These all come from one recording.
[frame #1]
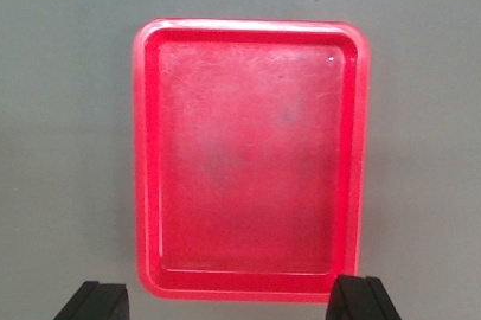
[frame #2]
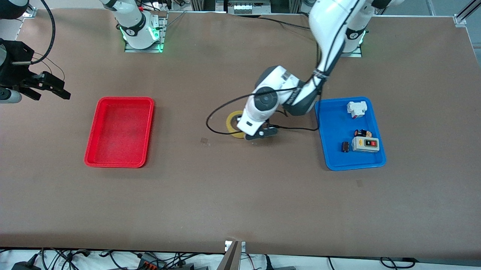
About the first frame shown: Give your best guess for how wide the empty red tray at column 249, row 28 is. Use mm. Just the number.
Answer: 265
